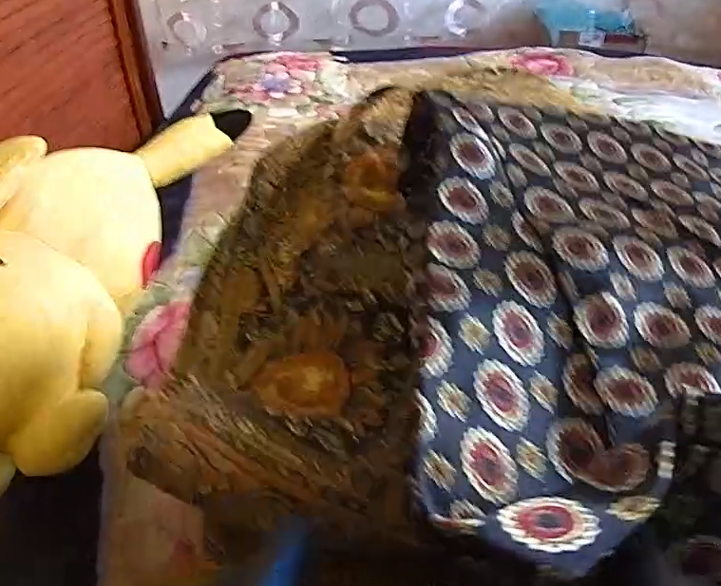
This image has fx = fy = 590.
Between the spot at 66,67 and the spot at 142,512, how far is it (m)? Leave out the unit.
0.692
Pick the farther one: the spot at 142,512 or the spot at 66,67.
spot at 66,67
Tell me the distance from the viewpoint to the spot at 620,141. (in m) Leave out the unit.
0.208
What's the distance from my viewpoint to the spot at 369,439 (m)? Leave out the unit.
0.143
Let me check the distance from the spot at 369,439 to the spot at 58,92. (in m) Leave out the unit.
0.844
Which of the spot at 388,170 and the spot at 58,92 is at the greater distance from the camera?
spot at 58,92
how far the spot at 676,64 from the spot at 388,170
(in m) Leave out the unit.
1.345
